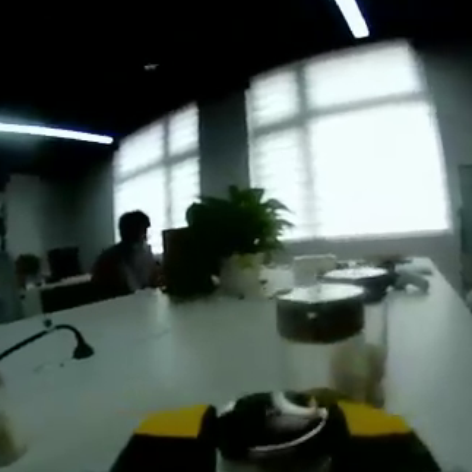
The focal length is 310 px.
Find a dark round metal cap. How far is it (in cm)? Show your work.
Pixel: (323, 313)
Endpoints: (276, 313), (363, 313)
Apparent size = 363 - 276 = 87 px
Real size: about 5.0 cm
Distance from the camera = focal length * real size / apparent size = 310 * 5.0 / 87 = 17.8 cm
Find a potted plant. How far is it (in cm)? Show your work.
Pixel: (236, 228)
Endpoints: (200, 257), (290, 222)
Apparent size = sqrt((290 - 200)^2 + (257 - 222)^2) = 97 px
Real size: about 34.5 cm
Distance from the camera = focal length * real size / apparent size = 310 * 34.5 / 97 = 110.3 cm
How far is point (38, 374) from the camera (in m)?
0.335
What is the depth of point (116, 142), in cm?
397.1
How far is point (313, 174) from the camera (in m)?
2.613
